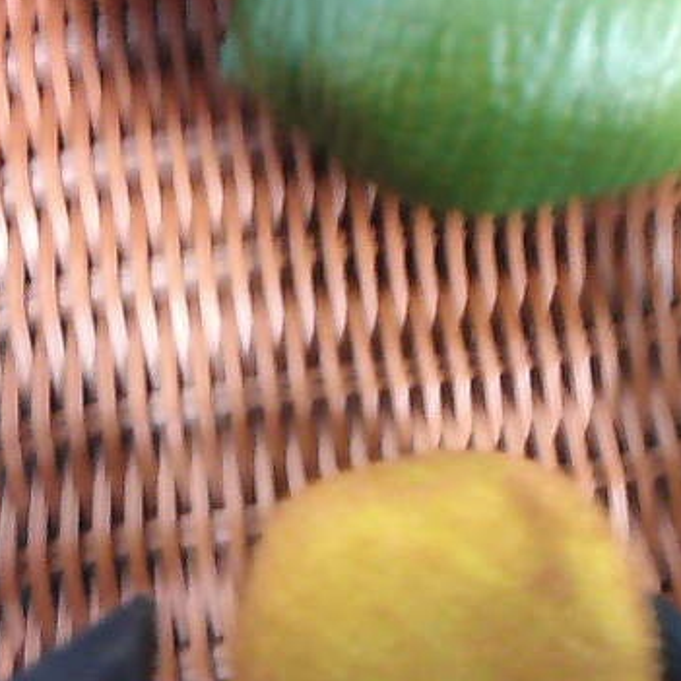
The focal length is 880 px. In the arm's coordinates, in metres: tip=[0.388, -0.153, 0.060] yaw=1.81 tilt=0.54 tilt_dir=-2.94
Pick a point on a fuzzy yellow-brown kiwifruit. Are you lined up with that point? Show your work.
Fuzzy yellow-brown kiwifruit: at (439, 656)
Going straight down, the gripper lands at: (400, 616)
Gap right in the image ≈ 0.004 m
Gap up in the image ≈ -0.002 m
Image right, in the arm's axes = (cos(yaw), sin(yaw)) = (cos(1.81), sin(1.81)) = (-0.237, 0.972)
Image up, in the arm's axes = (-sin(yaw), cos(yaw)) = (-0.972, -0.237)
Move = gap right × image right + gap up × image up = 0.004 × (-0.237, 0.972) + (-0.002) × (-0.972, -0.237) = (0.001, 0.004) m
New position = tip + move = (0.388, -0.153) + (0.001, 0.004) = (0.389, -0.149) m
Length of the move = √(0.001² + 0.004²) = 0.004 m
Lined up (within 0.02 m)? 0.004 < 0.02, so yes
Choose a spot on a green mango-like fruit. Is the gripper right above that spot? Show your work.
Green mango-like fruit: at (534, 57)
Going straight down, the gripper lands at: (400, 616)
Gap right in the image ≈ 0.016 m
Gap up in the image ≈ 0.068 m
Image right, in the arm's axes = (cos(yaw), sin(yaw)) = (cos(1.81), sin(1.81)) = (-0.237, 0.972)
Image up, in the arm's axes = (-sin(yaw), cos(yaw)) = (-0.972, -0.237)
Move = gap right × image right + gap up × image up = 0.016 × (-0.237, 0.972) + 0.068 × (-0.972, -0.237) = (-0.070, -0.001) m
New position = tip + move = (0.388, -0.153) + (-0.070, -0.001) = (0.318, -0.154) m
Length of the move = √((-0.070)² + (-0.001)²) = 0.070 m
Lined up (within 0.02 m)? 0.070 ≥ 0.02, so no
